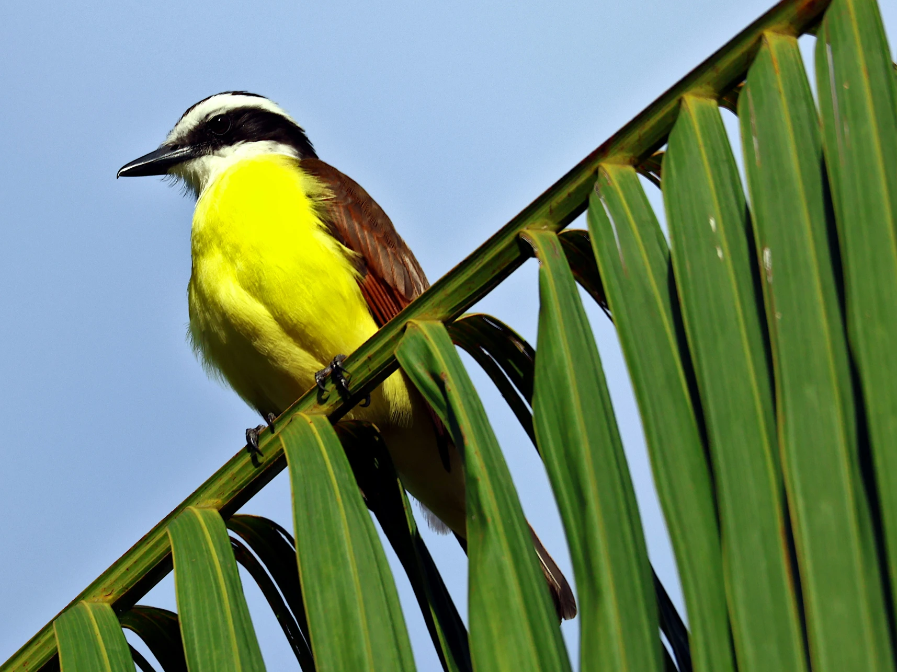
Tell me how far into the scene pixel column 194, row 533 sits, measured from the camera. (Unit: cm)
39.1cm.
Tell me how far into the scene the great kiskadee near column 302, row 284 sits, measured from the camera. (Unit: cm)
55.1cm.
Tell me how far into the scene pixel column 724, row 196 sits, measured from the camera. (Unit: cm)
35.2cm.
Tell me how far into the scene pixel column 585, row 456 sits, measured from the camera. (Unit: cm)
34.3cm.
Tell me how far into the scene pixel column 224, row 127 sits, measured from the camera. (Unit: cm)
70.1cm.
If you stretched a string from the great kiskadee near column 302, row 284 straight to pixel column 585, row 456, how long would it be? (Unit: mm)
216mm.
